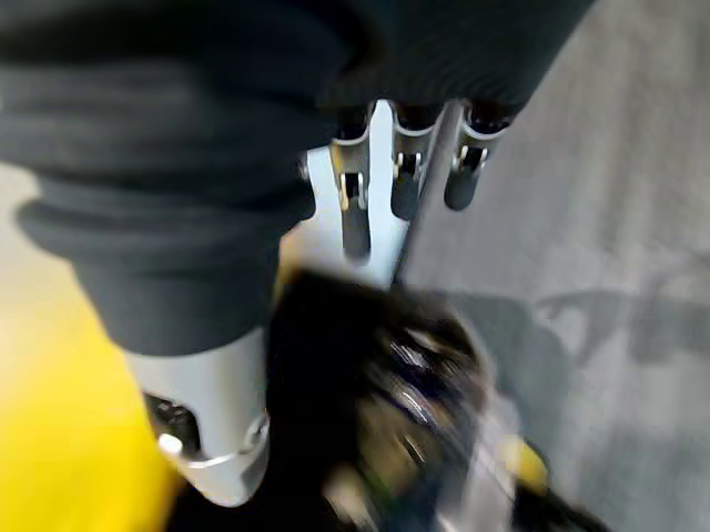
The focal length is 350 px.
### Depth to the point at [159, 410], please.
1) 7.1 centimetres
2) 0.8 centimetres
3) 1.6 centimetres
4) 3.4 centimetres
1)

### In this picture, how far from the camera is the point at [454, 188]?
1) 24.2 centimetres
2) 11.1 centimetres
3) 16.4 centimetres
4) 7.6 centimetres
3)

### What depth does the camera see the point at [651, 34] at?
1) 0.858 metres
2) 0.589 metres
2)

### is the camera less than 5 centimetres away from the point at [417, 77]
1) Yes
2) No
2)

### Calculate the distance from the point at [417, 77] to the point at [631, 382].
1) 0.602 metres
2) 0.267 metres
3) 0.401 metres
1)

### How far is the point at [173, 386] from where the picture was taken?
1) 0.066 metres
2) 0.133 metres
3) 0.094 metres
1)

